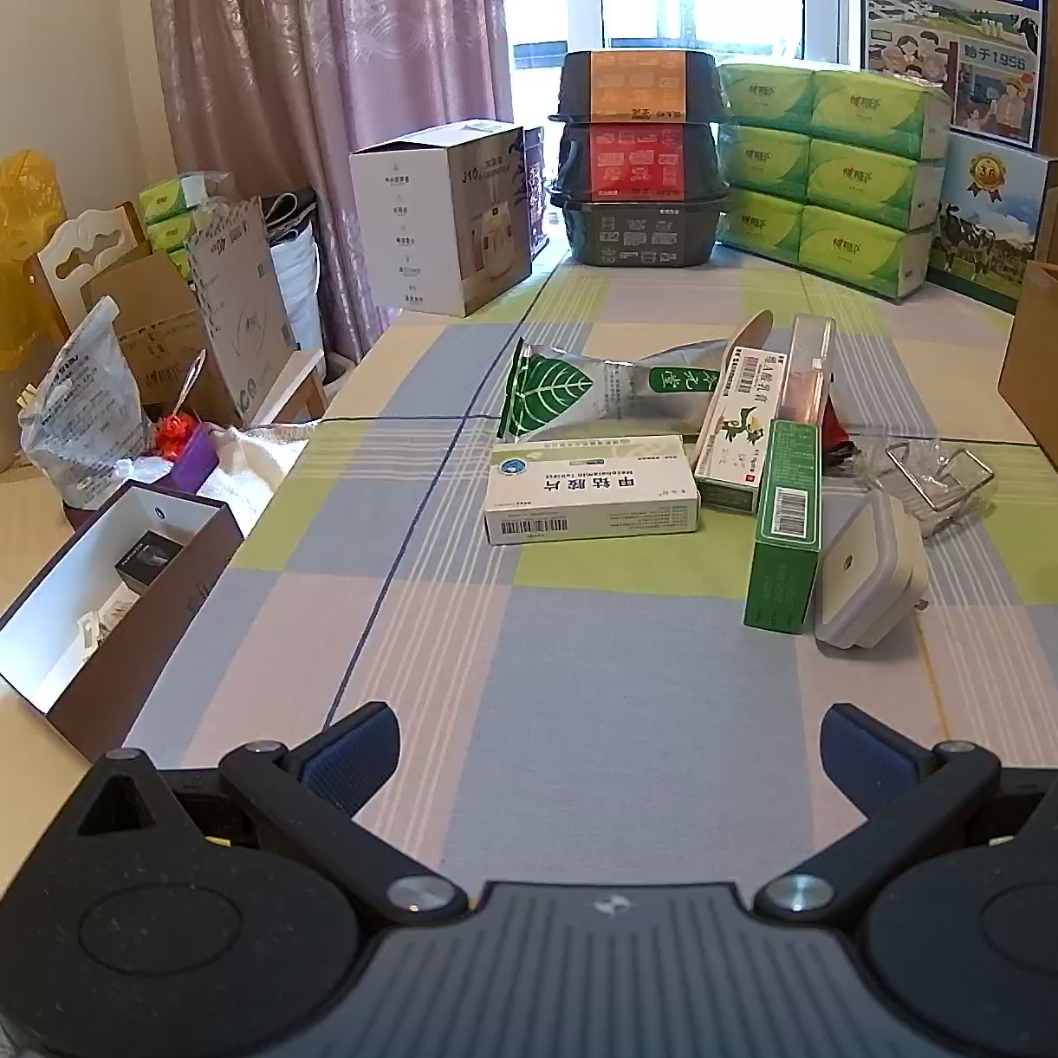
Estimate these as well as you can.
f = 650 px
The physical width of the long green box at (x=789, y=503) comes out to 30 millimeters.
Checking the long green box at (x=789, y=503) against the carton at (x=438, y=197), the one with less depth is the long green box.
